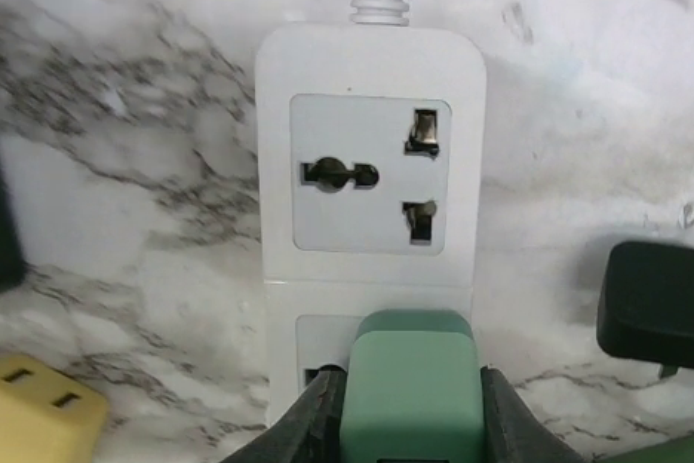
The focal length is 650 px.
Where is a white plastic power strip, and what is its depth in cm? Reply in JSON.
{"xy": [368, 89], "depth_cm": 13.2}
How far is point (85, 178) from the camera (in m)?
0.209
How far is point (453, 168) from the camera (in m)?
0.139
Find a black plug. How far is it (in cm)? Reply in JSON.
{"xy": [669, 304], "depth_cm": 17.8}
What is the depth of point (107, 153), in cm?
20.6
